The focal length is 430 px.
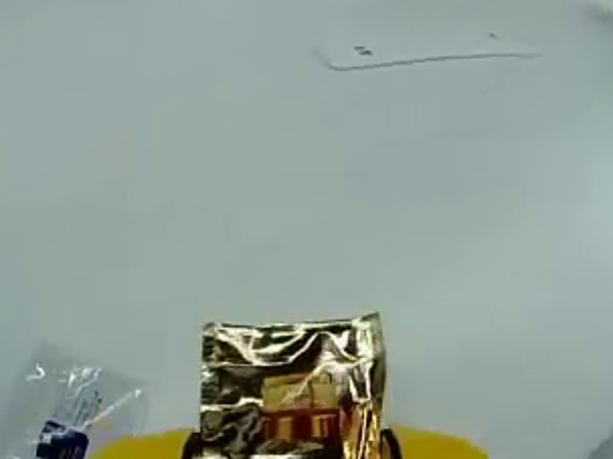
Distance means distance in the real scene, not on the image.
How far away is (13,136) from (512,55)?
50.7 cm

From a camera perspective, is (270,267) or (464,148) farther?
(464,148)

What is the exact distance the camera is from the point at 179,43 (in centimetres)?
36.5

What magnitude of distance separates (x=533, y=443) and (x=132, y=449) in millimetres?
176

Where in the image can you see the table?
(221, 140)

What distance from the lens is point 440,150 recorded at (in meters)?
0.29

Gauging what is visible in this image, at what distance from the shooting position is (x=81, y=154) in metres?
0.26

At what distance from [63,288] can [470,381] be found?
20.9 cm

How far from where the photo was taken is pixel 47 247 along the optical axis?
0.21 m

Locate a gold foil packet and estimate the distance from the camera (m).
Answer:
[292,409], 0.120 m

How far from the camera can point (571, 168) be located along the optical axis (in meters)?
0.30

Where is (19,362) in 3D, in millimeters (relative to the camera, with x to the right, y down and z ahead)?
(-138, 65, 166)

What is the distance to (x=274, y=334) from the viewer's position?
12.6 centimetres

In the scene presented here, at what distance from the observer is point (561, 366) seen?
0.626 ft

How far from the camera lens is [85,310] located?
18.9 cm

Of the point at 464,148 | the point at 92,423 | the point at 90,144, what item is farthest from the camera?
the point at 464,148

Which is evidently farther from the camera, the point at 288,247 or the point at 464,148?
the point at 464,148

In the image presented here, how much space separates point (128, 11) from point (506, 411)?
51.9 cm

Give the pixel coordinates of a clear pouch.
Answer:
(65, 423)

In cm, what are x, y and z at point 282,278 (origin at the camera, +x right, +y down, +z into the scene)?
(-1.2, 2.4, 21.3)
